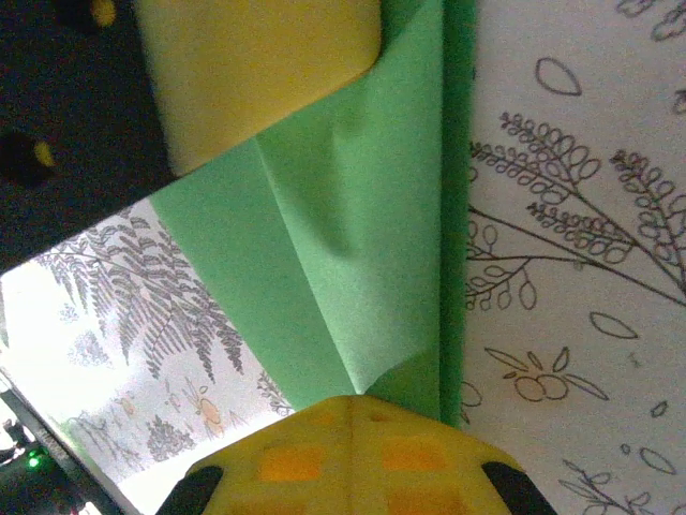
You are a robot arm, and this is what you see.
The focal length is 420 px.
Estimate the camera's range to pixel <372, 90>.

6.6 centimeters

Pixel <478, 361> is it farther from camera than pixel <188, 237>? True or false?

false

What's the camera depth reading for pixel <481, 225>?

6.9 centimeters

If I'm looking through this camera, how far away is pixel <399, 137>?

6.7 centimeters

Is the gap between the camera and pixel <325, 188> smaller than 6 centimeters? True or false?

false

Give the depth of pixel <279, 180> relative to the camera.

8.6 centimeters

